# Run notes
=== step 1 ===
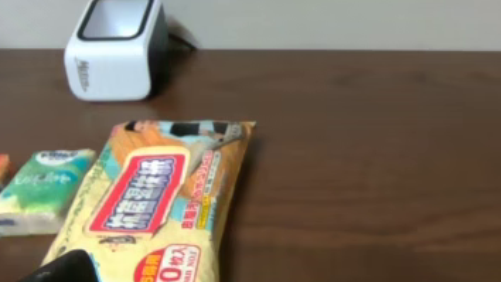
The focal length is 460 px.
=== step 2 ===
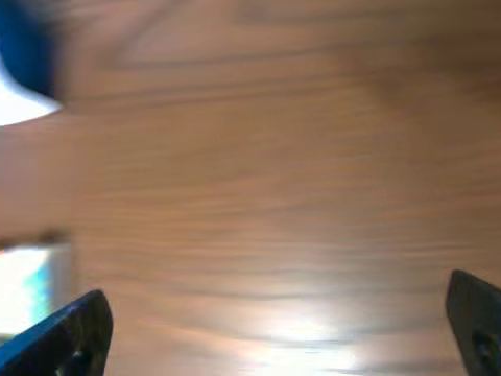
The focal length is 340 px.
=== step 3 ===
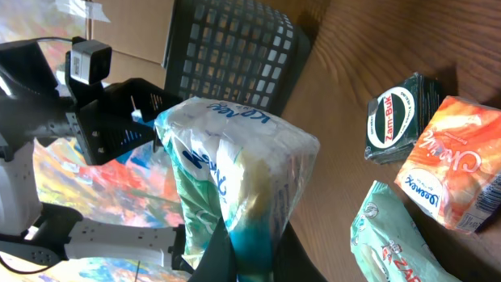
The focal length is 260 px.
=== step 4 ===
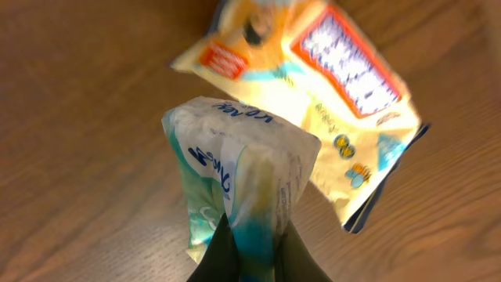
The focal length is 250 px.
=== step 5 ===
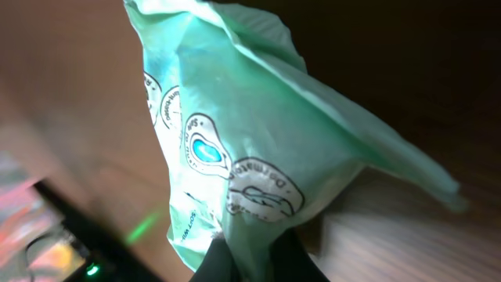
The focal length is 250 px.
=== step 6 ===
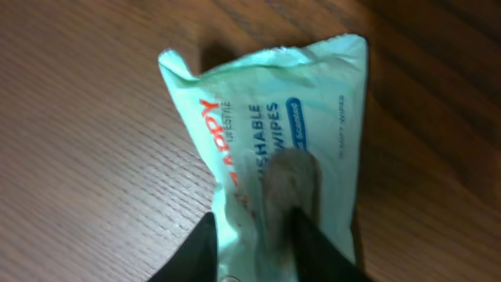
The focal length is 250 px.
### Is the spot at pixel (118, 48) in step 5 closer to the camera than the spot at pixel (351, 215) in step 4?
Yes.

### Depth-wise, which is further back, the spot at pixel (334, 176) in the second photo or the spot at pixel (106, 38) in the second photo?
The spot at pixel (106, 38) in the second photo.

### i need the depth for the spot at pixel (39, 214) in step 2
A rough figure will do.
35 cm.

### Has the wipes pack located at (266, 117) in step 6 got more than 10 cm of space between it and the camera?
No.

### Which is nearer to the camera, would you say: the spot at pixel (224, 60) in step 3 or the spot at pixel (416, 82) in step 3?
The spot at pixel (416, 82) in step 3.

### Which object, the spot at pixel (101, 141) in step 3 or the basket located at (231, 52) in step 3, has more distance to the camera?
The basket located at (231, 52) in step 3.

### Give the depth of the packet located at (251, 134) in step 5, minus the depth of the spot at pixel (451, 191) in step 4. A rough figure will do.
-21 cm.

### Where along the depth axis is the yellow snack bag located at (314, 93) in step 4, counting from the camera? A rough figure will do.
21 cm.

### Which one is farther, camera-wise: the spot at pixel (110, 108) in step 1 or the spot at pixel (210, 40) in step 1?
The spot at pixel (210, 40) in step 1.

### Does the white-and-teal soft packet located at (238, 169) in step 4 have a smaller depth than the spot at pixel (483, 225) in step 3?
Yes.

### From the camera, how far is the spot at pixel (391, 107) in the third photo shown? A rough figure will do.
23 cm.

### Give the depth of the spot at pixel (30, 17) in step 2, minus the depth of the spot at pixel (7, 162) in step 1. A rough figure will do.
-6 cm.

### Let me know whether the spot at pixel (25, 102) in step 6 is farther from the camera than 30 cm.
No.

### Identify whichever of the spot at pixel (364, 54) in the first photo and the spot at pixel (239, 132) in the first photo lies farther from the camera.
The spot at pixel (364, 54) in the first photo.

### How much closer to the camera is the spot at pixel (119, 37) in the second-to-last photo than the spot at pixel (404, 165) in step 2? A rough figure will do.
10 cm.

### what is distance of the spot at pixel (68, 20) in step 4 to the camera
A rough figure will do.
20 cm.

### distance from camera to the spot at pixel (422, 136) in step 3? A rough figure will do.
19 cm.

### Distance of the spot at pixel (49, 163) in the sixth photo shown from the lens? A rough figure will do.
13 cm.

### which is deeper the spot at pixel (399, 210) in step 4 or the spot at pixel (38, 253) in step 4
The spot at pixel (399, 210) in step 4.

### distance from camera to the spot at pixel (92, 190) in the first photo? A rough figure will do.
33 cm.

